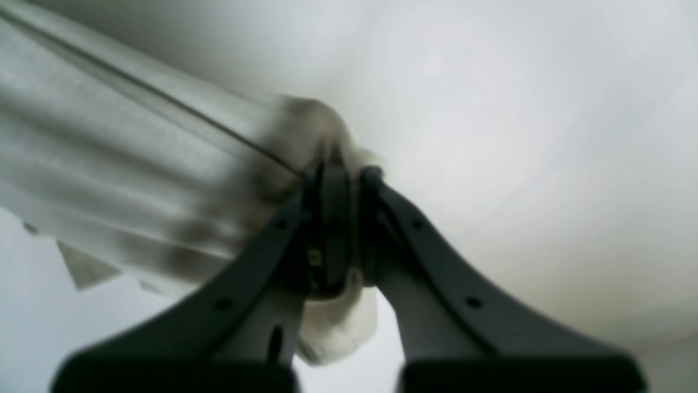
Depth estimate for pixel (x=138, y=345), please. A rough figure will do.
5 centimetres
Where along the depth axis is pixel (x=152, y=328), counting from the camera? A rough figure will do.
5 centimetres
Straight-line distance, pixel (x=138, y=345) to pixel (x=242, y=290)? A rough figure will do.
2 centimetres
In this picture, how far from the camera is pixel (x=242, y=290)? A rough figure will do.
6 centimetres
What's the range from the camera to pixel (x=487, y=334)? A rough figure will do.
5 centimetres
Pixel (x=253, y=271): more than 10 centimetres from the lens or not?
No
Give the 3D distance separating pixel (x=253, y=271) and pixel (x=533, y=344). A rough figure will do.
6 centimetres
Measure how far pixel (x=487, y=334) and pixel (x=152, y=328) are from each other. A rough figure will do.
6 centimetres
